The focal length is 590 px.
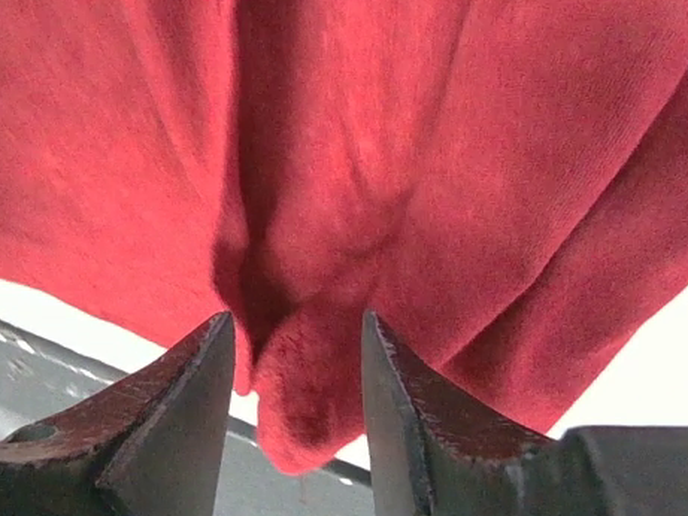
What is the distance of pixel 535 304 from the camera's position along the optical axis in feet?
0.50

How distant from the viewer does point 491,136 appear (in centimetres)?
13.8

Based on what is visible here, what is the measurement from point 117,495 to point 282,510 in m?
0.18

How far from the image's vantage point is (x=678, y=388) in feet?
0.57

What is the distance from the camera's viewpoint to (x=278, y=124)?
0.503 ft

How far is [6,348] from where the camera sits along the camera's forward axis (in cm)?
21.9

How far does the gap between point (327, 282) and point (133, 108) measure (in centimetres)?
7.2

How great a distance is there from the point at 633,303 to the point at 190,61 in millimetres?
124

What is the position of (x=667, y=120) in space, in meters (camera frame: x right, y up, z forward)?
(0.071, 0.030, 0.132)

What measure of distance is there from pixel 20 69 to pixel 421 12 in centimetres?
10.9

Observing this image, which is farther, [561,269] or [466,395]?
[561,269]

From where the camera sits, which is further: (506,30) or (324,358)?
(324,358)

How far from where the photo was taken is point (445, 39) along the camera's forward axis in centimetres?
14.0

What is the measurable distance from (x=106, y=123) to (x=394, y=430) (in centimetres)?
12.2

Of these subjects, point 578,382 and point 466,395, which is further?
point 578,382

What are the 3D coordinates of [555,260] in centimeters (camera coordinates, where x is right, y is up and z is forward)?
(5.2, -0.1, 14.6)

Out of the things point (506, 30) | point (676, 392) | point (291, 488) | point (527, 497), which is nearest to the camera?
point (527, 497)

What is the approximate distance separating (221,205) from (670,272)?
112 millimetres

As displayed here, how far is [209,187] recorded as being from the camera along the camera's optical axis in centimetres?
15.1

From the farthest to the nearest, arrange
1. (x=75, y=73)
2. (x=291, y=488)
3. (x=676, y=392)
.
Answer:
(x=291, y=488), (x=676, y=392), (x=75, y=73)

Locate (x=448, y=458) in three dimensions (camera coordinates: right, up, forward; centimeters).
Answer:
(1.1, -2.1, 6.1)

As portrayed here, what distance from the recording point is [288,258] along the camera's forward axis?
171 millimetres

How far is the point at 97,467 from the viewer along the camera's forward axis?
59mm
